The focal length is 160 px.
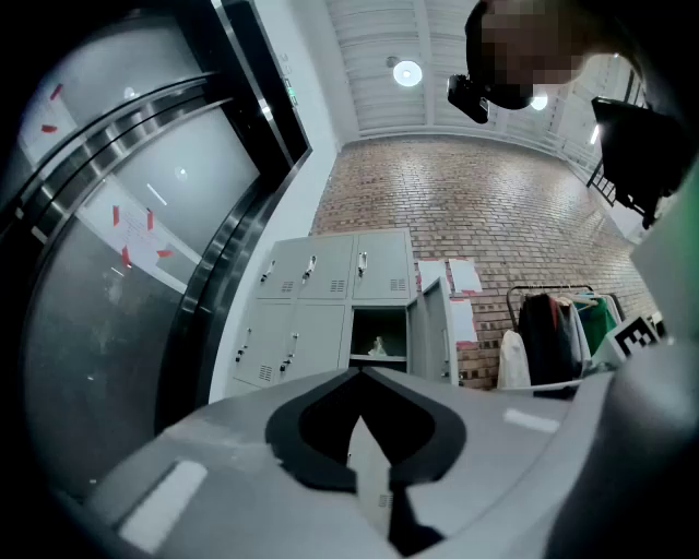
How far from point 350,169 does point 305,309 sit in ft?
6.224

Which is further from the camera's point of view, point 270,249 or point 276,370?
point 270,249

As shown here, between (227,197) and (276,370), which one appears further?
(227,197)

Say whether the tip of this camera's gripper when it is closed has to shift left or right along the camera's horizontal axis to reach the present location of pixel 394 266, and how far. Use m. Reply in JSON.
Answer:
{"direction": "right", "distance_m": 0.180}

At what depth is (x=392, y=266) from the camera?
0.726m

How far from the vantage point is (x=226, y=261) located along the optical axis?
74.0cm

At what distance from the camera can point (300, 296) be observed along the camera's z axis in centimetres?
72.8

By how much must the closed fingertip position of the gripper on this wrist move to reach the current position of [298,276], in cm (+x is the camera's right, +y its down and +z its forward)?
(-27.0, -8.0, 66.6)

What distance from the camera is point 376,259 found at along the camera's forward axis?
75.5 centimetres

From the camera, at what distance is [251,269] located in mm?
842

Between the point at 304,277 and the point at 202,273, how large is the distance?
1.794 feet

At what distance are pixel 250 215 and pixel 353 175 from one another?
1376 mm

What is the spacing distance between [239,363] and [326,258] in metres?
0.647

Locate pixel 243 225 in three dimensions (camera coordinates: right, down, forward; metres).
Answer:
(-0.651, -0.338, 0.844)

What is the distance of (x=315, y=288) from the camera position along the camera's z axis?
2.407 feet

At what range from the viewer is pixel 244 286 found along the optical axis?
79.7cm

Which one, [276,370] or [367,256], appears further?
[367,256]

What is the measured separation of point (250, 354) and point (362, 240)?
75.5 cm

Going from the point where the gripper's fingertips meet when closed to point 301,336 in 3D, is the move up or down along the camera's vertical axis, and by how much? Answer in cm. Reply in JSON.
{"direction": "down", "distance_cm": 17.2}

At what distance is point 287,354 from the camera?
0.620 meters

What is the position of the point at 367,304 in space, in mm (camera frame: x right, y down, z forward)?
(60, 90, 668)

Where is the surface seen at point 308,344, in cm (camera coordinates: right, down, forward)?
(-17.8, 25.1, 62.8)

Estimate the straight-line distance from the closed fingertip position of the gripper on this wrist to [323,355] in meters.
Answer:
0.556

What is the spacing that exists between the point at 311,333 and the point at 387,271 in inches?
16.45

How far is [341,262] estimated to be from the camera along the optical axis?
774mm
